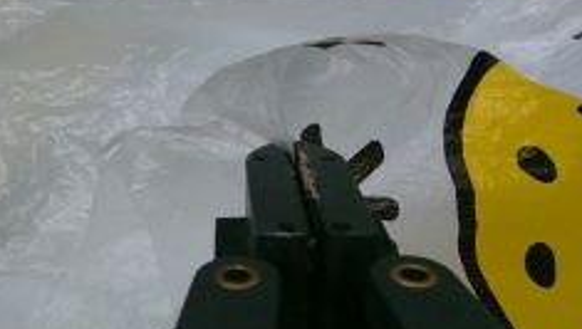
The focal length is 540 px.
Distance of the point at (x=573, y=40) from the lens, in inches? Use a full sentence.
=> The depth of the point at (x=573, y=40) is 10.4 inches.
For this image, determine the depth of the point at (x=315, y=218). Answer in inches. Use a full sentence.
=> Relative to the camera, the point at (x=315, y=218) sits at a depth of 3.3 inches.
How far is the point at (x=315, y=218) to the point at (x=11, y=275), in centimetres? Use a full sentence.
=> The point at (x=11, y=275) lies at a distance from the point at (x=315, y=218) of about 20.4 centimetres.
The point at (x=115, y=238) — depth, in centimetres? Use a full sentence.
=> The distance from the camera to the point at (x=115, y=238) is 23.3 centimetres.
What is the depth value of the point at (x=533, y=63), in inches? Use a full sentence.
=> From the viewpoint of this photo, the point at (x=533, y=63) is 10.2 inches away.
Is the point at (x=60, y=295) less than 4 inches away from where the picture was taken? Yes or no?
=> No
